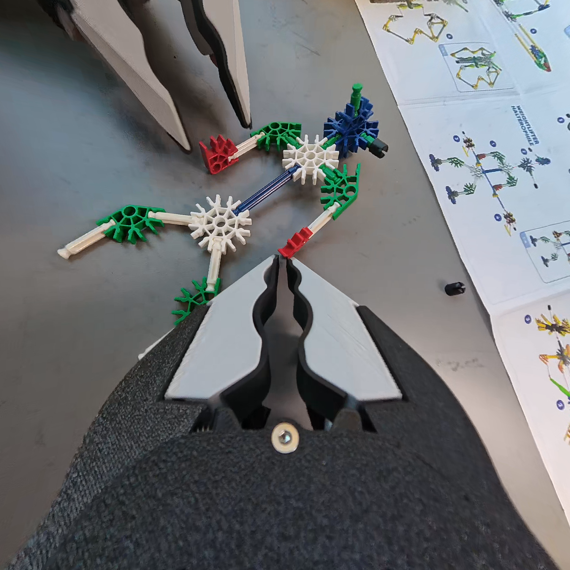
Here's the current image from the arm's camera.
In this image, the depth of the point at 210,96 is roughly 177 mm.
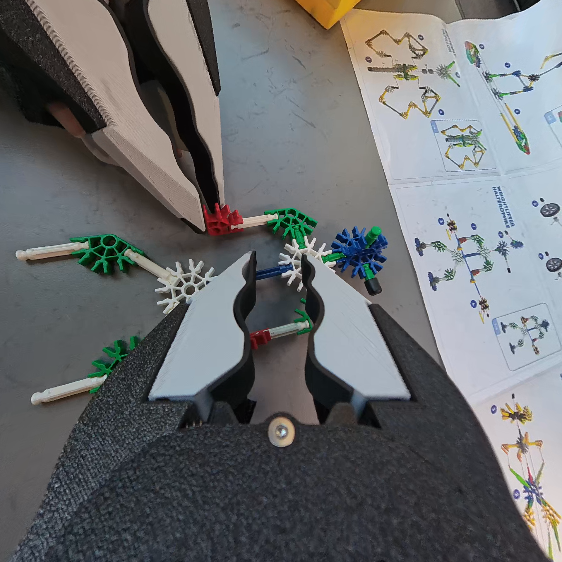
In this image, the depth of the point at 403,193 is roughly 208 mm.
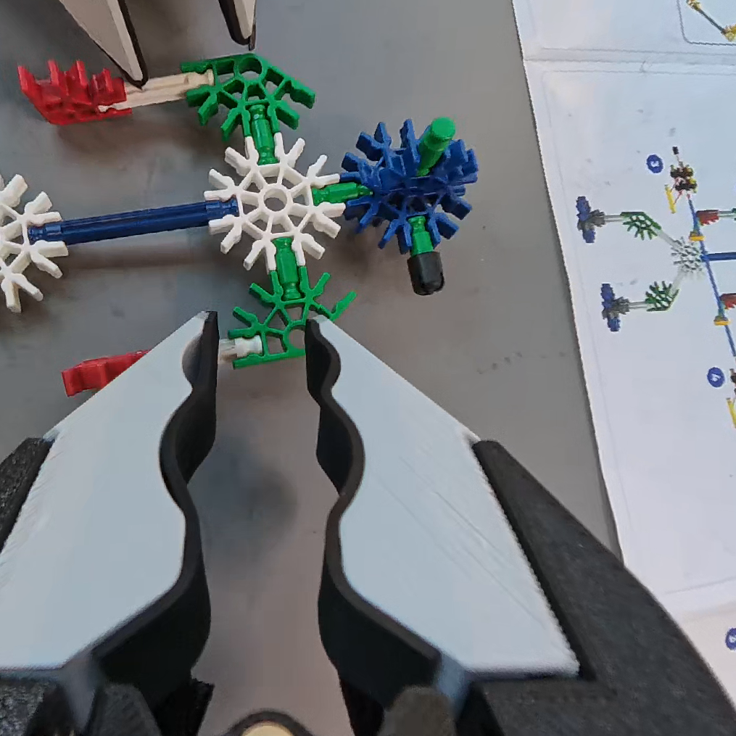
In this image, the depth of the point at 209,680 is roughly 145 mm.
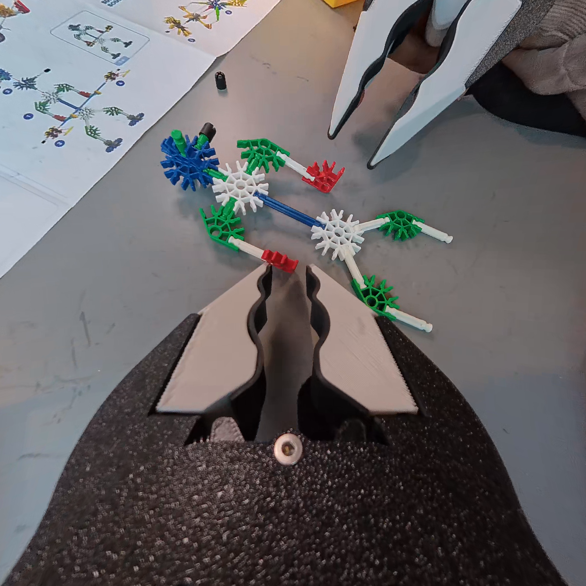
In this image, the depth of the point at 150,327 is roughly 152 mm.
